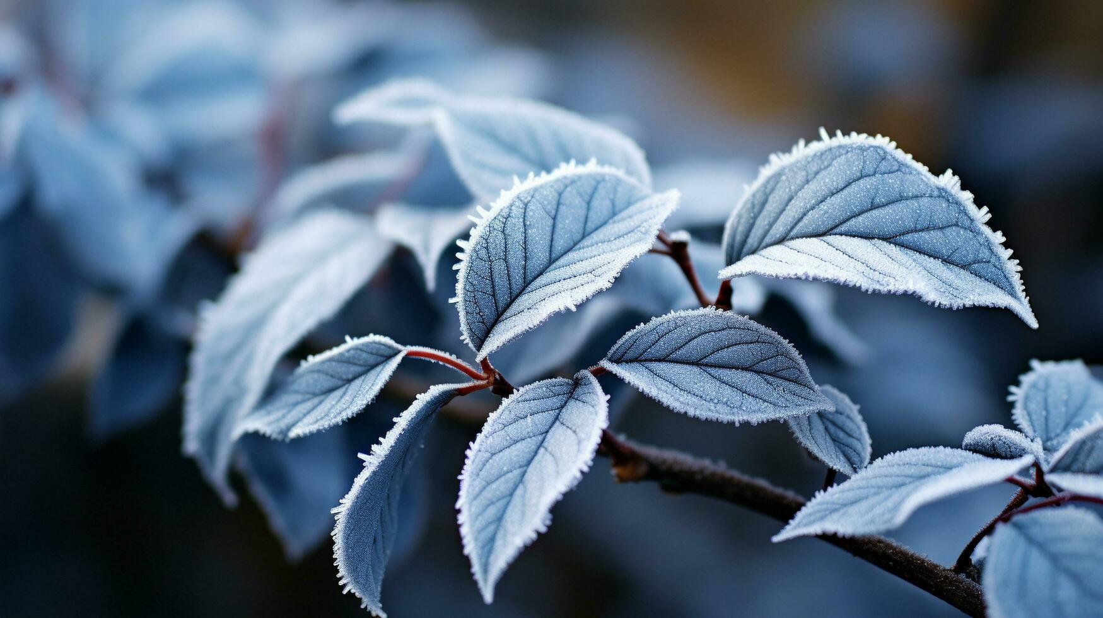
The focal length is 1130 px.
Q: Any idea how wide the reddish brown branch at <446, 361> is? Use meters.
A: Roughly 0.002 meters
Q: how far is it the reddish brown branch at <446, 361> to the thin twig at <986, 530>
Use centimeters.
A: Roughly 9.1 centimeters
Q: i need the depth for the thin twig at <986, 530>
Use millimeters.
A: Roughly 178 millimeters
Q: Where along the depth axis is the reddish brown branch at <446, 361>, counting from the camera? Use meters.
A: Roughly 0.189 meters
